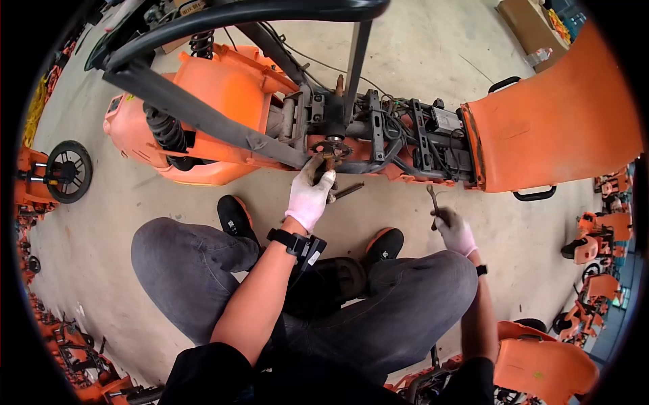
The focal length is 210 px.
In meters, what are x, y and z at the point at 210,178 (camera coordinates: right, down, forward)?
(-0.249, -0.055, 0.369)

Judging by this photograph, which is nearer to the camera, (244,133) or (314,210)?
(244,133)

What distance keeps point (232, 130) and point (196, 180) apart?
215 millimetres

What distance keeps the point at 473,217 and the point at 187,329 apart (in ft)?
3.015

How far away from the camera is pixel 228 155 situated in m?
0.330

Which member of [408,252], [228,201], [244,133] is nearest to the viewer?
[244,133]

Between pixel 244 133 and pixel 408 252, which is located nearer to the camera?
pixel 244 133

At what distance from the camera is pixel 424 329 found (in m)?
0.237

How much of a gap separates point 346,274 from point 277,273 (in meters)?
0.301

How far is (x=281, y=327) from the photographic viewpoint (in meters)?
0.336

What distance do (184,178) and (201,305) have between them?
27.5 cm

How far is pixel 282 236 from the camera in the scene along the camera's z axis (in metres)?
0.323

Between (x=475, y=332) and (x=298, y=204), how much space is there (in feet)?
1.375

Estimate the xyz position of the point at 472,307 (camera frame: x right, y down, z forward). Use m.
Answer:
(0.276, 0.201, 0.308)

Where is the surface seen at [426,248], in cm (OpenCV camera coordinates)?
(32.5, 15.0, 66.5)

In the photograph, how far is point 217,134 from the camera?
213 mm

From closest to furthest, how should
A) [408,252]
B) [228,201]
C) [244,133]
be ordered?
1. [244,133]
2. [228,201]
3. [408,252]

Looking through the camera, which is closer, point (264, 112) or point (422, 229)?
point (264, 112)

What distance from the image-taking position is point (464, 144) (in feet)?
1.564

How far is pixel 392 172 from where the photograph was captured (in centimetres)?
49.7

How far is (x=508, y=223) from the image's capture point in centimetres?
70.7

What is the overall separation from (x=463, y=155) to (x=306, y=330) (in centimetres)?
54.6

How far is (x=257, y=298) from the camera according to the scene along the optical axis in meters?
0.269
